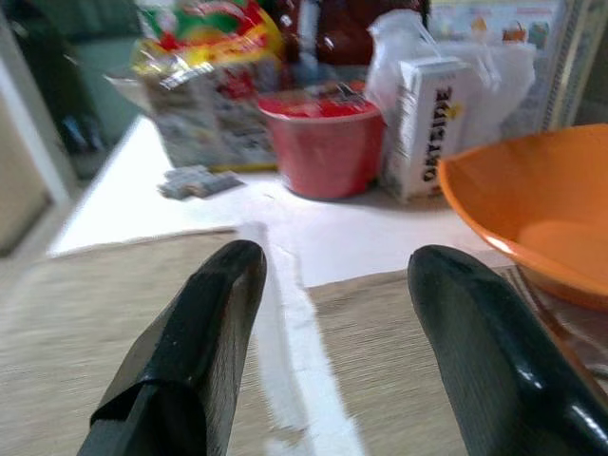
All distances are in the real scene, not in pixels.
how far is it the spot at column 268, row 166 to the spot at column 255, row 80

9.1 centimeters

Is it the case that the spot at column 146, row 239 lies farther from the camera than the spot at column 474, row 156? Answer yes or no.

yes

How far away does the spot at column 168, row 60 sit from the point where this was shot?

37.6 centimeters

